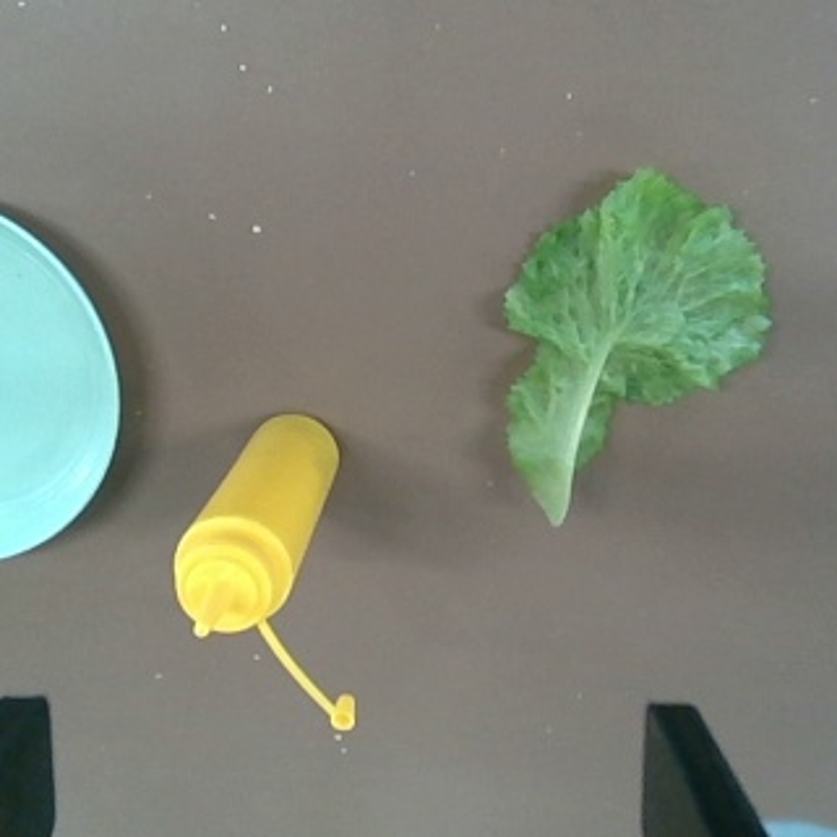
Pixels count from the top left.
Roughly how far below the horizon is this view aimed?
70°.
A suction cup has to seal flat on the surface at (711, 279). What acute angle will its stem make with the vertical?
10°.
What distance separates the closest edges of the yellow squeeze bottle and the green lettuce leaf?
3.3 inches.
